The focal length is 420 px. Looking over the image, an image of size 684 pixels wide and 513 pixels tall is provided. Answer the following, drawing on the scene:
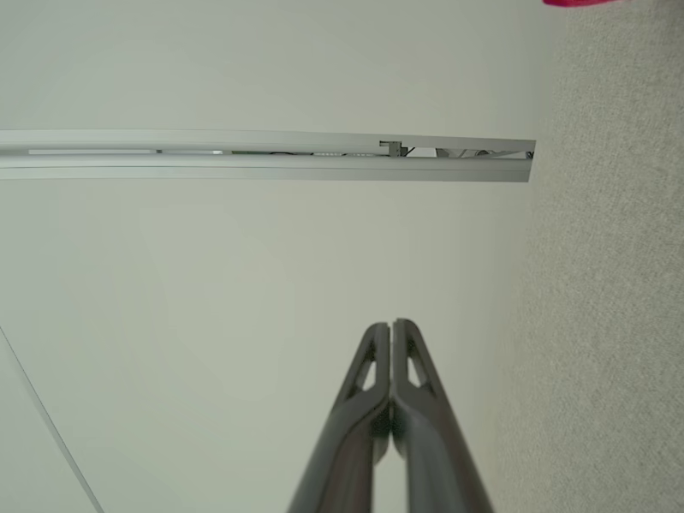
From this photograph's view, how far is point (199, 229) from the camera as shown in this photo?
0.705 m

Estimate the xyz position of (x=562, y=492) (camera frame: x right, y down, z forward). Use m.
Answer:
(0.151, 0.163, 0.273)

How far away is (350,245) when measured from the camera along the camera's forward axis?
712 millimetres

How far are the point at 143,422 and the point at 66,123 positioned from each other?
0.611 m

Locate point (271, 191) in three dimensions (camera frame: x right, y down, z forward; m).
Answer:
(-0.108, -0.100, 0.672)

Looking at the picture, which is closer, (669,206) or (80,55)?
(669,206)

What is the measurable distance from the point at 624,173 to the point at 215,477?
3.514 feet

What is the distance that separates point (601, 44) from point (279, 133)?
1.516 ft

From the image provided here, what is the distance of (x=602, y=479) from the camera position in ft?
0.718

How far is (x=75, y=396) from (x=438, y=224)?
79.3 cm

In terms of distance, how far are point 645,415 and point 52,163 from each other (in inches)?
29.66

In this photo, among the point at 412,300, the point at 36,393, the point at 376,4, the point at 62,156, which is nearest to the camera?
the point at 376,4

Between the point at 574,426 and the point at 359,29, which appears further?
the point at 359,29

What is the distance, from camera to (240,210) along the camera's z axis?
687mm

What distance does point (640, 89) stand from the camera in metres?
0.199

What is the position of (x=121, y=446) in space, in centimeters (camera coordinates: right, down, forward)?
(-48.0, 41.7, 96.0)

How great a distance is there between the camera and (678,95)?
0.561 ft

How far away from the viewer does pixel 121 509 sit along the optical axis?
3.489 ft

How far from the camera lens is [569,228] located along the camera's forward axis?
0.902 feet

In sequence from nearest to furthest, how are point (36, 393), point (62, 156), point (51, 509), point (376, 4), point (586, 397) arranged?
1. point (586, 397)
2. point (376, 4)
3. point (62, 156)
4. point (36, 393)
5. point (51, 509)

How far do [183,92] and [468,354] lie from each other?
66.4cm

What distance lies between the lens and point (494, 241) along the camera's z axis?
2.278 feet

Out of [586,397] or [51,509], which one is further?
[51,509]
